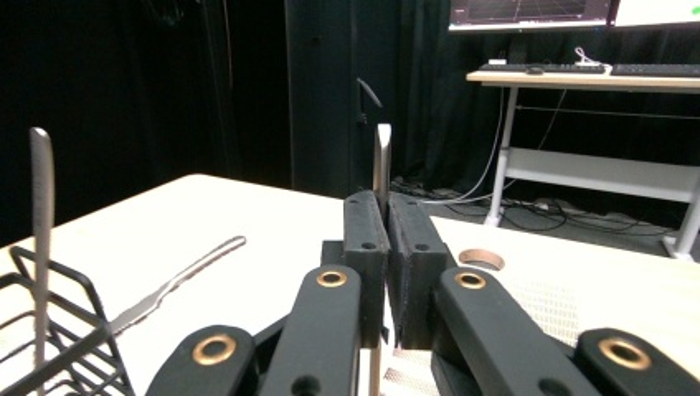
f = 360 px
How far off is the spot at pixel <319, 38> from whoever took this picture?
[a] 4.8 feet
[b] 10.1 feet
[a]
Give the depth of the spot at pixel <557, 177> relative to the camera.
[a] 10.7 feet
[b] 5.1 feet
[b]
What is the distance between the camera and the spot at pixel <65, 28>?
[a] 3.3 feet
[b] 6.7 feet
[a]
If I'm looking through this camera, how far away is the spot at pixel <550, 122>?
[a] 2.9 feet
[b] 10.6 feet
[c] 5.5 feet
[c]
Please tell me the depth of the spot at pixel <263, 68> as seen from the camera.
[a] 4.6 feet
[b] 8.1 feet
[a]
